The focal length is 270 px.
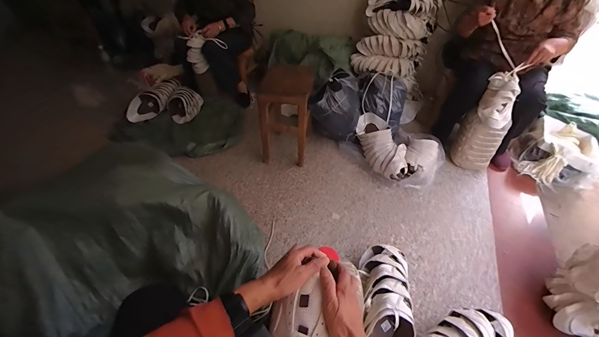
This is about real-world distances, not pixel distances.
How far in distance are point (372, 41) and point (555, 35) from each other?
861mm

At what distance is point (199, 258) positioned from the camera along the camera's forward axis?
85.3 cm

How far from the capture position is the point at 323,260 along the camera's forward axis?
475 mm

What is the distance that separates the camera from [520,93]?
1159mm

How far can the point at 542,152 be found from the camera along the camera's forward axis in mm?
1351

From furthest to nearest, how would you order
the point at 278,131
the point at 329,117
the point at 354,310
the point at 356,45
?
the point at 356,45 → the point at 278,131 → the point at 329,117 → the point at 354,310

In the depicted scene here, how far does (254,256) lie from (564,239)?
1.236 meters

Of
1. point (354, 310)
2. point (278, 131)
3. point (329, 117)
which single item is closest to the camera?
point (354, 310)

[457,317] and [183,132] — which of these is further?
[183,132]

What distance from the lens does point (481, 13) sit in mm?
1176

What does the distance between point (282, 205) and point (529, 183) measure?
1269mm

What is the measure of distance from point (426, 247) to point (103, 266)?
1143 mm

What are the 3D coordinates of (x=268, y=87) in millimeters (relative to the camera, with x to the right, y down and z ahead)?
(-128, -338, 1112)

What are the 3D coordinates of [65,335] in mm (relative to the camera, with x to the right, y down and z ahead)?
(-635, 453, 719)

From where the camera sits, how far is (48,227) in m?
0.728

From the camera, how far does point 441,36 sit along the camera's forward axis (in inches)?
75.92

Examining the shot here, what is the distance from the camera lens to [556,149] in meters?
1.301

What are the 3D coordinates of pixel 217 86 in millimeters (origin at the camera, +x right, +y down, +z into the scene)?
(-492, -496, 1602)

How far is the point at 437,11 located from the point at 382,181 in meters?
1.117

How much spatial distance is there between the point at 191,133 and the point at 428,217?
125.2cm

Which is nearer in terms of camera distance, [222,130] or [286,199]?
[286,199]

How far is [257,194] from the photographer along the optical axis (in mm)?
1219
